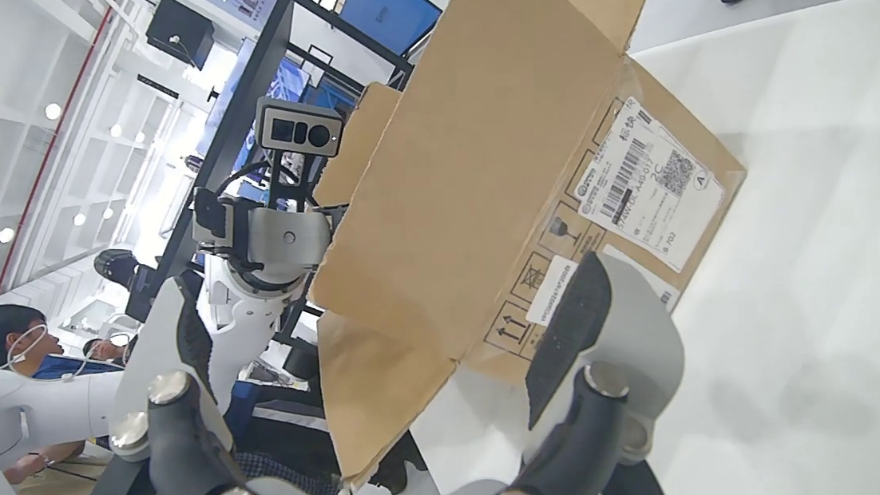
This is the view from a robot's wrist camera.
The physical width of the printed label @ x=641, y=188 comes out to 79 mm.
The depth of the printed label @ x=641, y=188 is 269 mm.
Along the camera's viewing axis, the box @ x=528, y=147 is 241 mm out.
